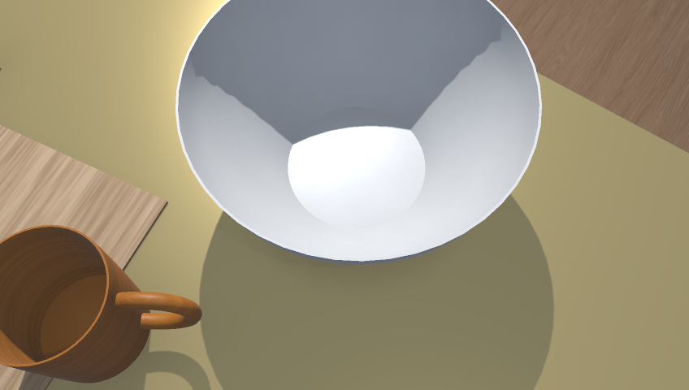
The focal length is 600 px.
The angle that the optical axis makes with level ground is 65°.
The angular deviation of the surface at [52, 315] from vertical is 90°.
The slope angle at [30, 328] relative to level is 87°.
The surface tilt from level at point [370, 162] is 0°.
